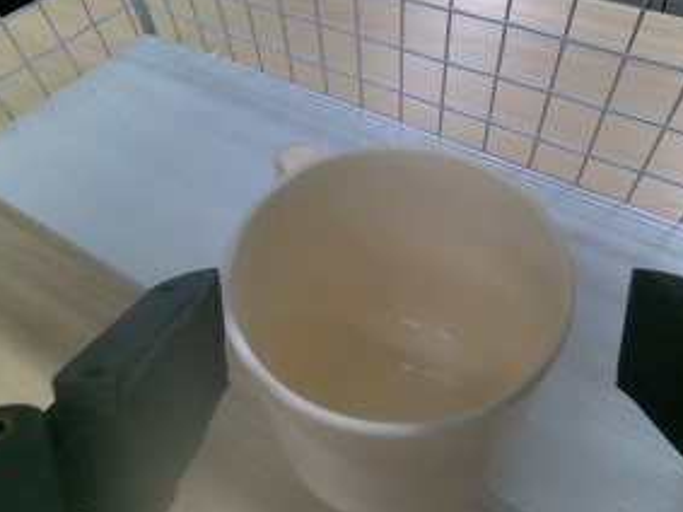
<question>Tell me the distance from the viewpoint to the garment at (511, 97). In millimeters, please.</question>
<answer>This photo doesn't show any garment.</answer>
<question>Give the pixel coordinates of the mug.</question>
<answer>(397, 339)</answer>
